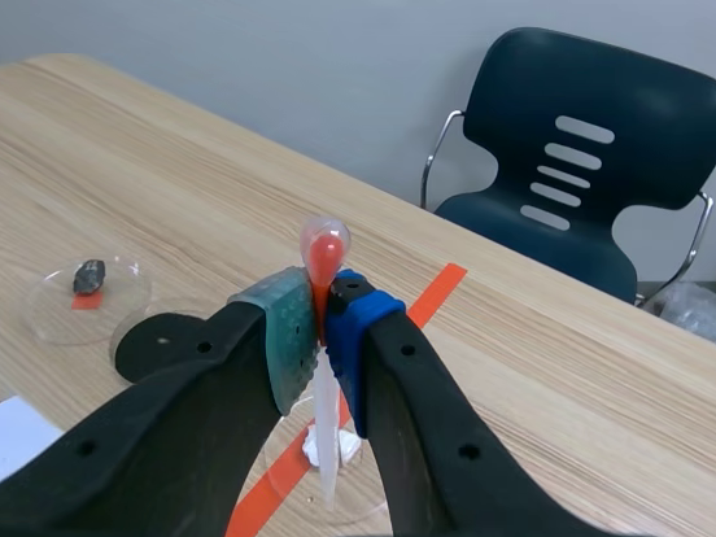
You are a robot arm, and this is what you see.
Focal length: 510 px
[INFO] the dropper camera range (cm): 14
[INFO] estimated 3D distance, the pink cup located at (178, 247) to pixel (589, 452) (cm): no pink cup in view
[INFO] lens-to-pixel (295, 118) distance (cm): 110
